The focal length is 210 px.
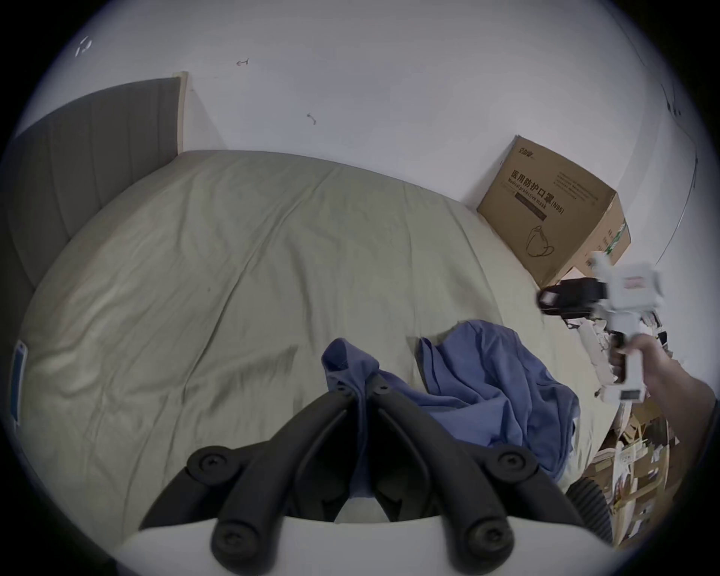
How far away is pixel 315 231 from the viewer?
396mm

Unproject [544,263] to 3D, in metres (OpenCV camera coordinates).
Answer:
(0.714, -0.099, 0.624)

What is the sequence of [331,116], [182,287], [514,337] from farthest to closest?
[331,116]
[514,337]
[182,287]

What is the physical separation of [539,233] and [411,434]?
3.155ft

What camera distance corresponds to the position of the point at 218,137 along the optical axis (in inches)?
24.19

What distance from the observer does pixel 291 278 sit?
297 millimetres

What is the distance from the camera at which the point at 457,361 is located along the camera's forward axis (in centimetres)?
27.3

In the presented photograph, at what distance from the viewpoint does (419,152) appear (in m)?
0.790

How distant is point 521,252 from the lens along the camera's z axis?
0.739 m

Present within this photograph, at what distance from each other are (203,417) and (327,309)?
7.81 inches

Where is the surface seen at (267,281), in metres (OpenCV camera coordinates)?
(-0.130, -0.011, 0.281)

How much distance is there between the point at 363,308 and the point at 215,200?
40.7 centimetres

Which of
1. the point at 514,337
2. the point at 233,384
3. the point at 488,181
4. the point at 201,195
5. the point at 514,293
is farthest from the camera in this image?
the point at 488,181

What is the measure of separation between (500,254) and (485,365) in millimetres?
543

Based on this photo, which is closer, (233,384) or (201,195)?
(233,384)

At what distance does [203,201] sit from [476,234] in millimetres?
857

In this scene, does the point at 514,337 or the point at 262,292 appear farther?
the point at 514,337

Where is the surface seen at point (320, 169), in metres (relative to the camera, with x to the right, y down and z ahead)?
(-0.144, -0.426, 0.675)

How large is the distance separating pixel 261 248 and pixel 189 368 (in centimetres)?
21.5

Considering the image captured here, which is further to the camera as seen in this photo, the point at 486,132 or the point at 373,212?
the point at 486,132

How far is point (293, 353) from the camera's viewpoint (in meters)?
0.225

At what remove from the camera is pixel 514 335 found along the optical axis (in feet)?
1.123

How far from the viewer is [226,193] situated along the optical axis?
412 millimetres
